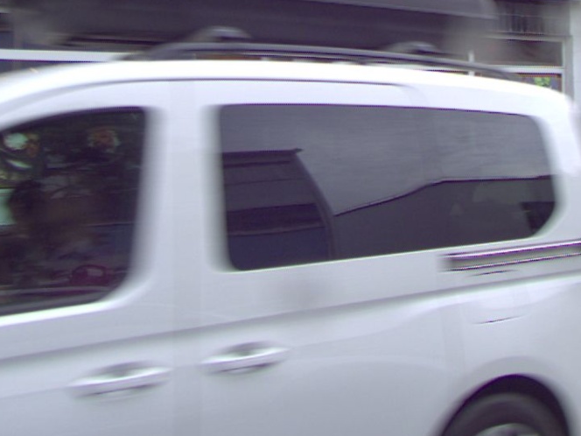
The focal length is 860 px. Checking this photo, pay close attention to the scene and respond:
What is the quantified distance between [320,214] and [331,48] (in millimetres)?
557

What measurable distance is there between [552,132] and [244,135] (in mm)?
1284

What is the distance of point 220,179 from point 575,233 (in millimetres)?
1366

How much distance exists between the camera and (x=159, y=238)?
3.50 meters

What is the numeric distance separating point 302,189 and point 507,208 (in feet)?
2.66

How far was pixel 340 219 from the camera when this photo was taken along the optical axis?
272 centimetres

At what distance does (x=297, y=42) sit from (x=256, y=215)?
0.79 meters

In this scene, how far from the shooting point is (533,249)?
3123 mm

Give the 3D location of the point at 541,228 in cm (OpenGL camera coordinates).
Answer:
(92, -4, -315)

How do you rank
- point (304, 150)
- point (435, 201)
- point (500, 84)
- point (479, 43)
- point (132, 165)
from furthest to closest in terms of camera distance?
point (479, 43) → point (500, 84) → point (435, 201) → point (304, 150) → point (132, 165)

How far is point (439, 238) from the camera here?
2942 mm

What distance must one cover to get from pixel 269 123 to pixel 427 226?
635 millimetres

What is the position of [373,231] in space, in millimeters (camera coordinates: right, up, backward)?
(269, -39, -2789)

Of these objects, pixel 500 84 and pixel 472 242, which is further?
pixel 500 84

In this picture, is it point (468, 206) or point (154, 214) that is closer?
point (468, 206)

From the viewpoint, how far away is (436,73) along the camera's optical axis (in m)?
3.08

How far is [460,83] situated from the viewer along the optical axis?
311cm

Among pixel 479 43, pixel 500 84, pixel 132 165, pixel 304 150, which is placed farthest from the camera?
pixel 479 43

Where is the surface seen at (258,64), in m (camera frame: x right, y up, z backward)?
(-0.10, 0.48, -2.77)

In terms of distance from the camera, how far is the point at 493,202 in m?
3.09

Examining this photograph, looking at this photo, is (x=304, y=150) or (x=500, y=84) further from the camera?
(x=500, y=84)

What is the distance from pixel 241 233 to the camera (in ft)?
9.98

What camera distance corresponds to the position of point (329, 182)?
8.94 feet
